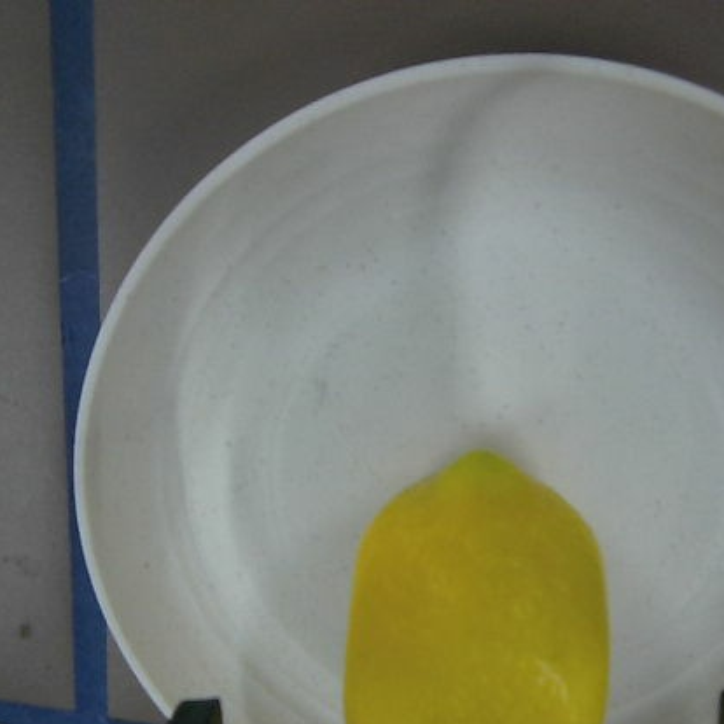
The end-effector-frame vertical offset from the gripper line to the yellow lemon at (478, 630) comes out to 1.9 cm up.
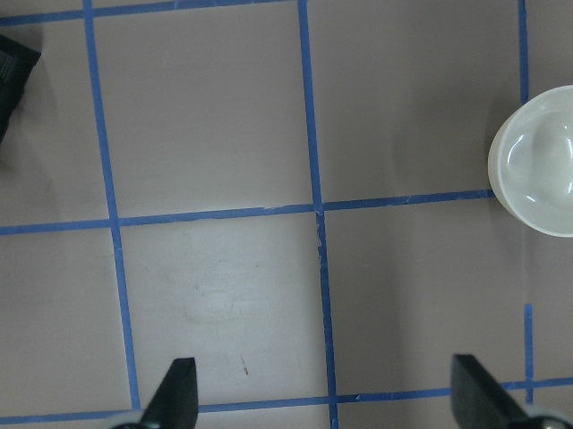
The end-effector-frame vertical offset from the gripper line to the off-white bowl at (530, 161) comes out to 8.4 cm up.
